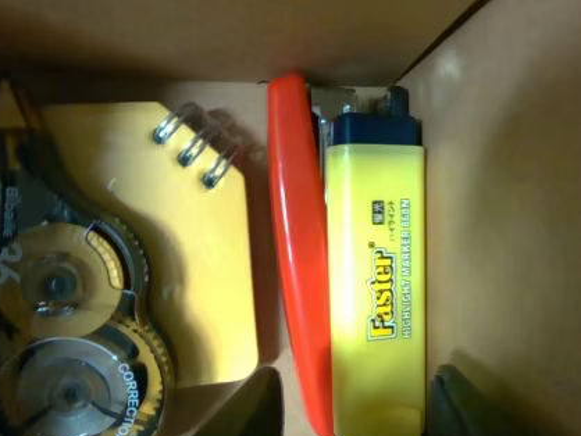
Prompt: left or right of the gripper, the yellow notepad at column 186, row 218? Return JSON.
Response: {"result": "left"}

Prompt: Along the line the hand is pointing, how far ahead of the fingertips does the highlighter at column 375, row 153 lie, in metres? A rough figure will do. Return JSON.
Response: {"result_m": 0.04}

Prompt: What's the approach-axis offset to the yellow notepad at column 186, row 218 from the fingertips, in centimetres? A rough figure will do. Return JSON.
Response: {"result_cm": 4}

